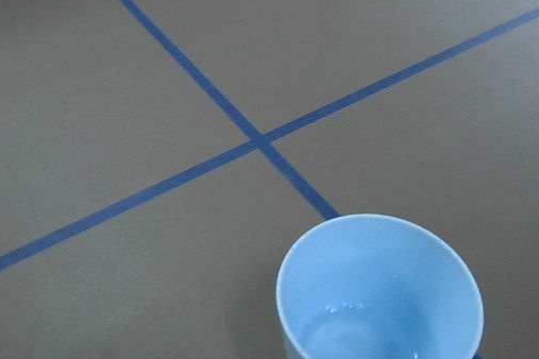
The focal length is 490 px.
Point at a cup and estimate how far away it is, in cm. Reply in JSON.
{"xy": [379, 302], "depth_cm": 23.7}
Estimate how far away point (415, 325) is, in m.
0.225
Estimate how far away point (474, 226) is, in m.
0.317
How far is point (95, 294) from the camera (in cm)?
28.2
